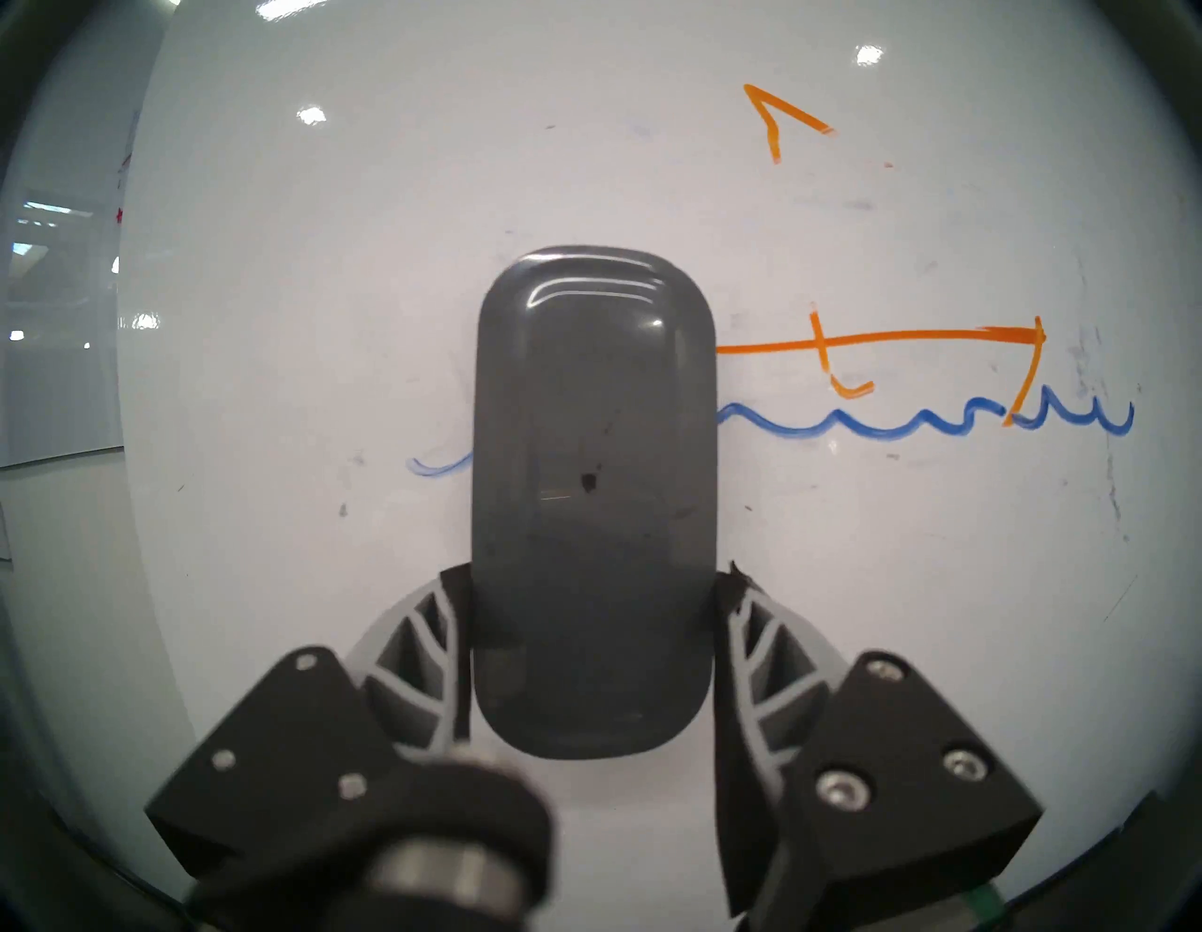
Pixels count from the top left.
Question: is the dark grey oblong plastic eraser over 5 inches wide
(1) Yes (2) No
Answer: (2) No

